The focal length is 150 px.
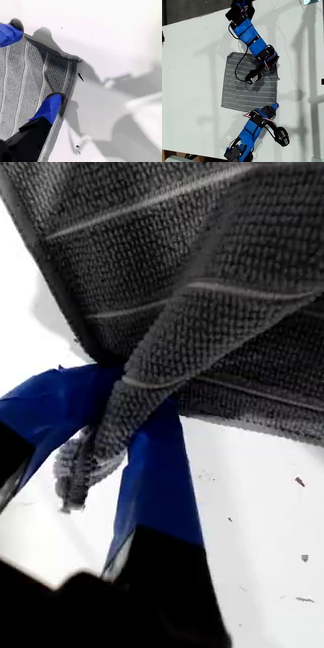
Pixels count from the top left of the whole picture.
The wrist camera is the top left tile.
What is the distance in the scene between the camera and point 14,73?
164 mm

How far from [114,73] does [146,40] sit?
1.35 inches

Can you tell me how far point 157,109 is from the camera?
0.132m

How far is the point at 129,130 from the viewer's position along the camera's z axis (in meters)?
0.149

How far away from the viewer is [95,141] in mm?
167

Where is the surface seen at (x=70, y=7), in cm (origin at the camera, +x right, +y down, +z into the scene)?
(-0.9, -5.9, 12.2)

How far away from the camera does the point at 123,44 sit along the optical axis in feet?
0.394

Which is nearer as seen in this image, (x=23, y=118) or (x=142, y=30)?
(x=142, y=30)

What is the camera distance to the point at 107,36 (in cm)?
12.2

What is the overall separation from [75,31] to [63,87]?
55 millimetres

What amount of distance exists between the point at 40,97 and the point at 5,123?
0.248ft

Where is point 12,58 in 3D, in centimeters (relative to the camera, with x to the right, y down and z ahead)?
(-7.2, -2.3, 15.8)

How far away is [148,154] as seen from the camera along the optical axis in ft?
0.499

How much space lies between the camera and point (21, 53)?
15.3 cm

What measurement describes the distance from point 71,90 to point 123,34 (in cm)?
6.9

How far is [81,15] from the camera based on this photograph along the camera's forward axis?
12.1 cm

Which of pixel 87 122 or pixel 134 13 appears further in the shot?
pixel 87 122

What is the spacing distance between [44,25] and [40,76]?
0.051 metres

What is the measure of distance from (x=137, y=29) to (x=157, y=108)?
6.7 cm

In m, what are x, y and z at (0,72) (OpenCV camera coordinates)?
(-0.091, -0.009, 0.169)

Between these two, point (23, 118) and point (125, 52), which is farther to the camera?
point (23, 118)
